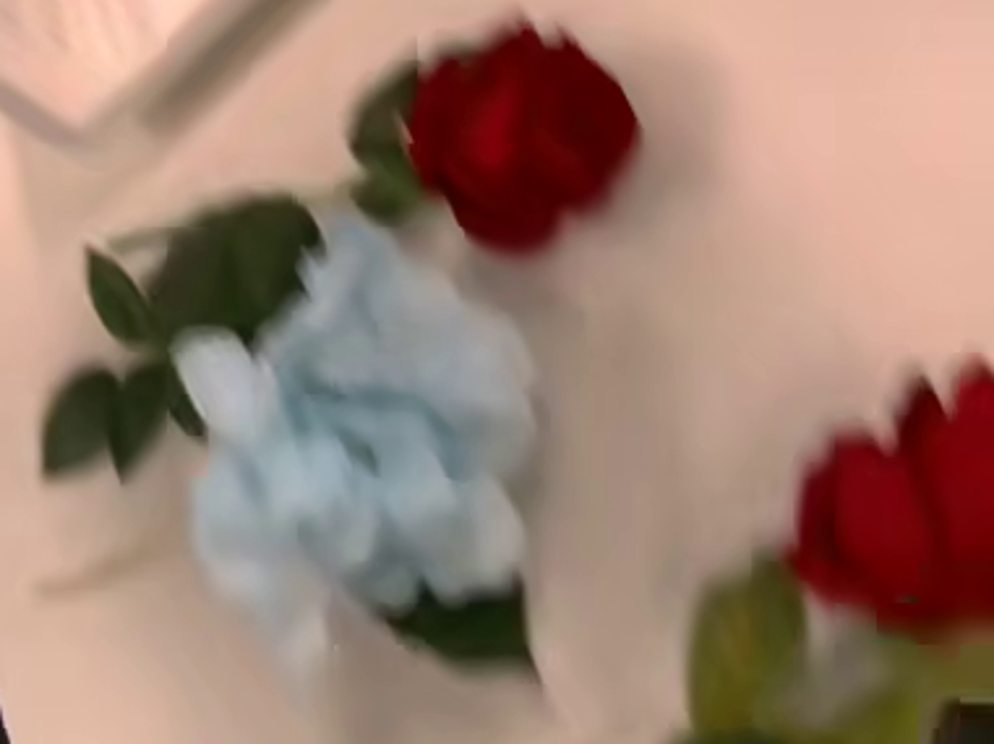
width of the rose at 512,137 in scene (centimetres) = 7.6
camera range to the rose at 512,137 (centimetres) = 36.3
